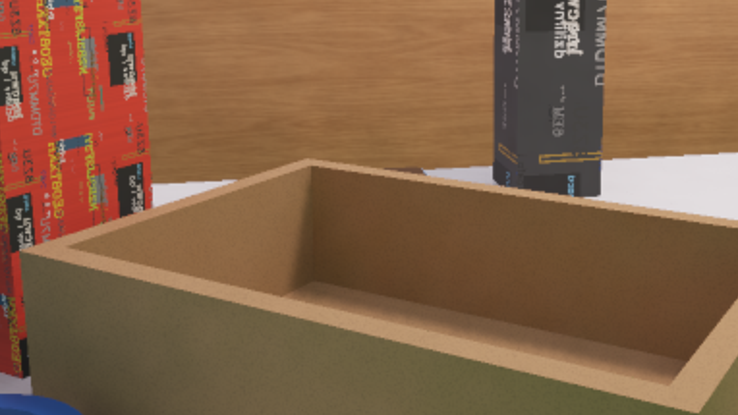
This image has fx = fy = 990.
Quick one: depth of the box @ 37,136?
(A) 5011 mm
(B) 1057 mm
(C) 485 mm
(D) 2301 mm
C
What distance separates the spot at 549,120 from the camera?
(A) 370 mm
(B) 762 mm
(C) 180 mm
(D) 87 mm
B
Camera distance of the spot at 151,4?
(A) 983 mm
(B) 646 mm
A
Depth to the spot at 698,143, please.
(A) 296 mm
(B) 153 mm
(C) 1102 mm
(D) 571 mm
C
